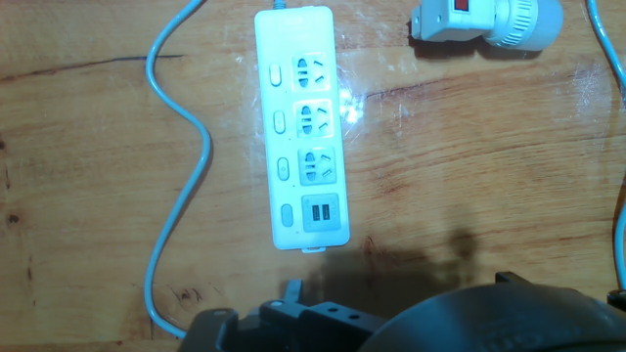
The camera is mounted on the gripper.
Comparing the surface at x=540, y=19 with the surface at x=116, y=170, the nearer to the camera is the surface at x=540, y=19.
The camera sees the surface at x=51, y=79 at a depth of 42.6 cm.
The surface at x=50, y=115 is at a depth of 42.6 cm.
The camera is separated from the surface at x=86, y=233 by 42.8 cm.
The image puts the surface at x=413, y=173 at a depth of 42.6 cm.
